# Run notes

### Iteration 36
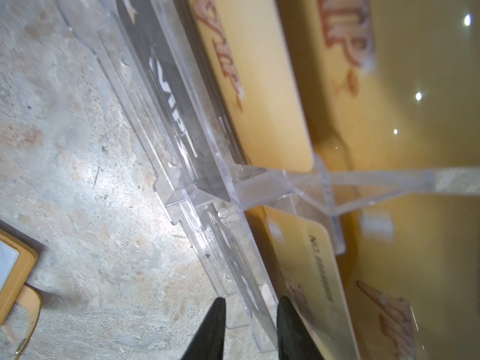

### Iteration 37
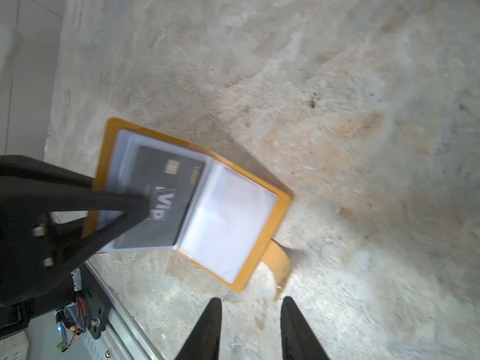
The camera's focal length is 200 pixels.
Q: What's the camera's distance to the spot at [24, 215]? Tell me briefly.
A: 4.4 in, roughly.
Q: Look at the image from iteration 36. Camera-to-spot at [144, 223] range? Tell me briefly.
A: Roughly 6.5 in.
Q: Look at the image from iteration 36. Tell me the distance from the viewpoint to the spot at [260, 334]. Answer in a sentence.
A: That's 7.4 in.
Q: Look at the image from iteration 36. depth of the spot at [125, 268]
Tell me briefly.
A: 6.9 in or so.
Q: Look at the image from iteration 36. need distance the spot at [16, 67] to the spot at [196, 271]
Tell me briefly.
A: Estimated: 7.0 in.
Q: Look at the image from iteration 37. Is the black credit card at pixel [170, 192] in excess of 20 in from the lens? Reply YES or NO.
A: NO.
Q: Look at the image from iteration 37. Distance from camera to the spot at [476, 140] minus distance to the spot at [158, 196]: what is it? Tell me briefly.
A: Looks like -2.4 in.
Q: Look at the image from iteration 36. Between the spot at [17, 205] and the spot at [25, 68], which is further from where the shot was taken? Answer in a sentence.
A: The spot at [17, 205] is the farther one.
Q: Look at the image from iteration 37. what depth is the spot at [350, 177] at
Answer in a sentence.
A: The depth is 6.0 in.
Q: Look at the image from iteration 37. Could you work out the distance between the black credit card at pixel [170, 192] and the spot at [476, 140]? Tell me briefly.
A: Estimated: 8.6 in.
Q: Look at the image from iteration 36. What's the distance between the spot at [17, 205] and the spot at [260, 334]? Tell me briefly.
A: Best guess: 9.0 in.
